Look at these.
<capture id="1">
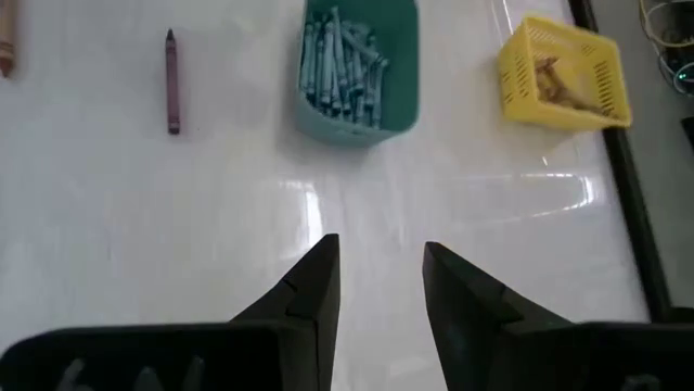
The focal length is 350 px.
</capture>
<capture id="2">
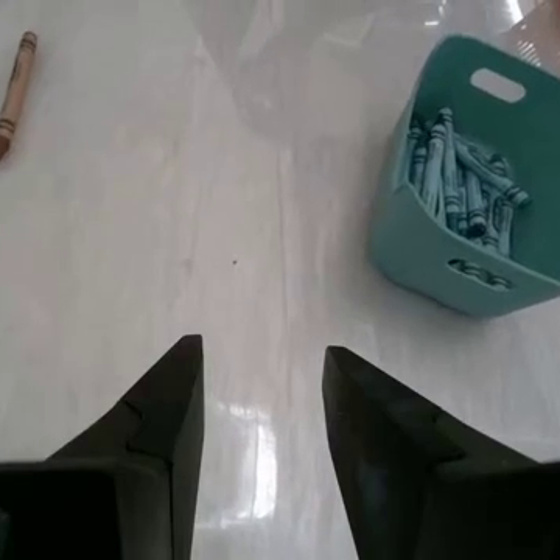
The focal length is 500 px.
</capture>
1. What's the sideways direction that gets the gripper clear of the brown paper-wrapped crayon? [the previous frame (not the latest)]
right
